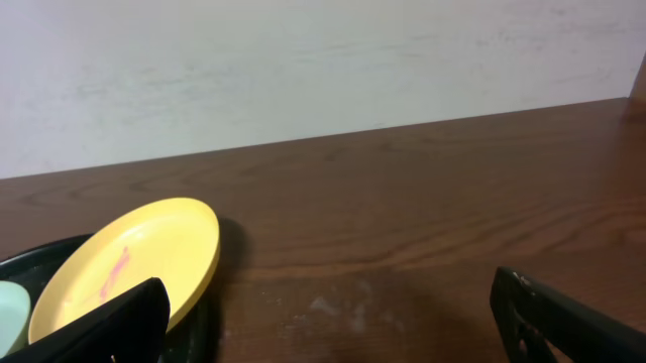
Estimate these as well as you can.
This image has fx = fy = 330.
1. Which way should the pale mint-green round plate located at (16, 311) slide to reach the nearer side edge of the photo, right or left?
left
2. To set a cup down as far from the pale mint-green round plate located at (16, 311) as possible, which side of the image should it go on, left or right?
right
